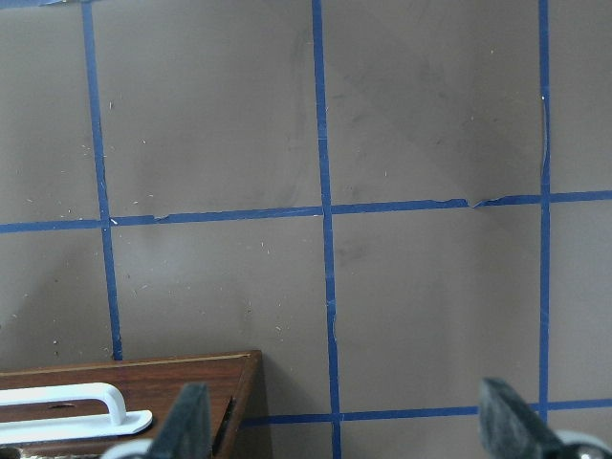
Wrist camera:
Please report the distance between the lens and the surface at (586, 156). Use metres.
0.478 m
Estimate the real-world distance between the surface at (36, 48) and the surface at (586, 156). Use metres.
0.602 m
Which one's nearer, the surface at (41, 411) or the surface at (483, 285)?
the surface at (41, 411)
How much distance separates the camera from the surface at (157, 182) (metres)?
0.485 m
